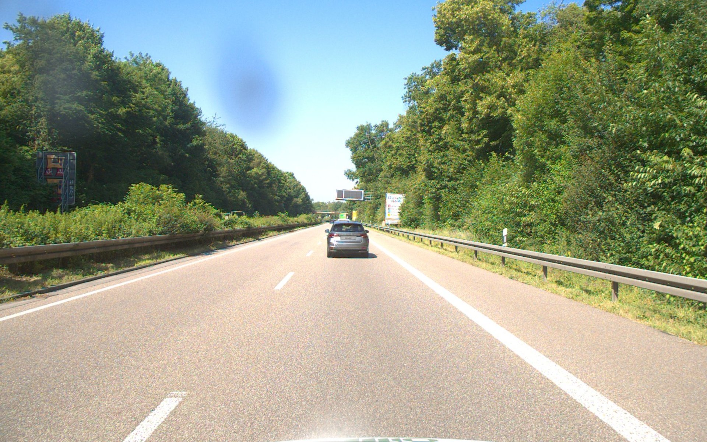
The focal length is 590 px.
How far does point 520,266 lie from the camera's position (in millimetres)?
19237

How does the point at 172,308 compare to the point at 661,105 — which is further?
the point at 661,105

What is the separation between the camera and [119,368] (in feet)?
20.2

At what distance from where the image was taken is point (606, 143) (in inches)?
699

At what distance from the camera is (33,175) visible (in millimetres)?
45425

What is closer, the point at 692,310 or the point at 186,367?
the point at 186,367

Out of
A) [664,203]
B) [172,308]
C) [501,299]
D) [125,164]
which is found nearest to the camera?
[172,308]

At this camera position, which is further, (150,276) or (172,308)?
(150,276)

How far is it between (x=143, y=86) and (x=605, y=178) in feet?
184

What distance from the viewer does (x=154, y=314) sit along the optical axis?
9.60 meters

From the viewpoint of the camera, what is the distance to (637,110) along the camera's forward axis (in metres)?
15.1

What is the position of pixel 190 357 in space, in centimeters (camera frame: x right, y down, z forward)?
(-186, 148, 659)

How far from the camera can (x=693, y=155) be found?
43.6 feet

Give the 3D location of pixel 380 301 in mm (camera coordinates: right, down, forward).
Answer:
(411, 1548, 11564)

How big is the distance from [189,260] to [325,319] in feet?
45.4

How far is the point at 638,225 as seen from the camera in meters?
14.9

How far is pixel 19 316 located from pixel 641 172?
14134mm

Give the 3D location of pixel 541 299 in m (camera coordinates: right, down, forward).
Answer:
(3.68, 1.58, 12.02)

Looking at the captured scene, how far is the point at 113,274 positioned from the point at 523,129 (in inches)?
631

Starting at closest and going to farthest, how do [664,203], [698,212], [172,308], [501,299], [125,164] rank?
[172,308], [501,299], [698,212], [664,203], [125,164]

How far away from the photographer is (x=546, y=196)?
22.0 metres

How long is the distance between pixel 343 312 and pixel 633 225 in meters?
8.66

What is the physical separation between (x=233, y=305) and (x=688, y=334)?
727cm
